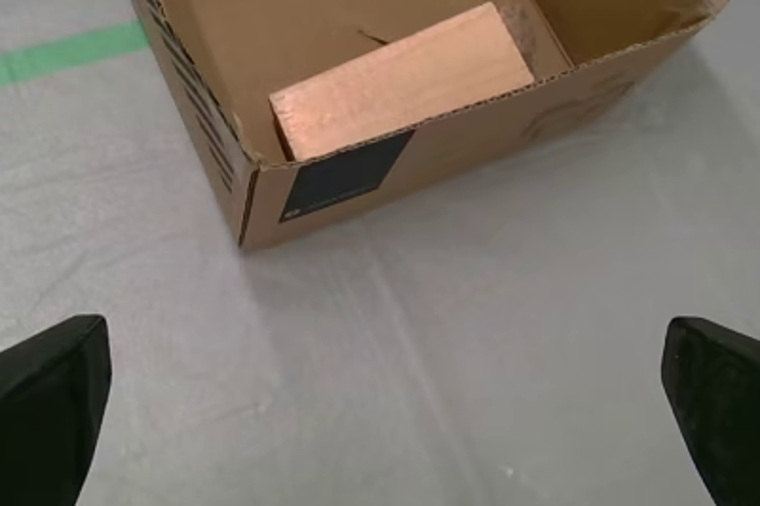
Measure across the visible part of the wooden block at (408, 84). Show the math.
True size ≈ 12.3 cm
Edge pixels: (283, 137), (513, 41)
Apparent size = √((513 − 283)² + (137 − 41)²) = 249 px
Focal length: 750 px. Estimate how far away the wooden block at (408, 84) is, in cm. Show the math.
Depth = focal length × true size / apparent size = 750 × 12.3 / 249 = 37.0 cm
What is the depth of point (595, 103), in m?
0.400
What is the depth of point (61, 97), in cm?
39.4
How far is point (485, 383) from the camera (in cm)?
37.6
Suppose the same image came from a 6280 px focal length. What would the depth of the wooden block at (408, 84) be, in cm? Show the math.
Depth = focal length × true size / apparent size = 6280 × 12.3 / 249 = 310.2 cm
